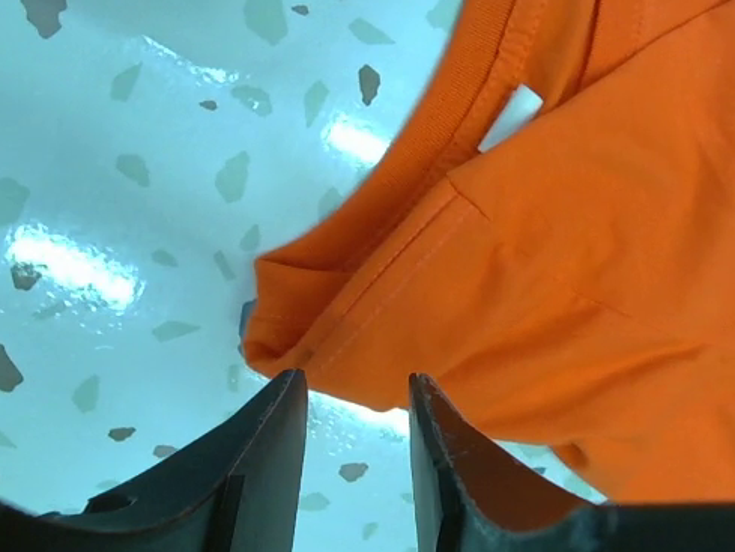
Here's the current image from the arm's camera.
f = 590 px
The spot at pixel (33, 494) has a depth from the camera of 205 mm.
The range from the camera to the spot at pixel (387, 14) is 192 mm.
The nearer to the camera, of the spot at pixel (576, 259) and the spot at pixel (36, 29), is the spot at pixel (36, 29).
In the real scene, the spot at pixel (33, 494) and the spot at pixel (607, 182) are separated by 233 mm, point to point.
Looking through the camera, the spot at pixel (444, 133) is about 201 mm away.
The spot at pixel (75, 245) sits 190 mm from the camera.
Relative to the camera, the spot at pixel (607, 182) sits at a depth of 214 mm.
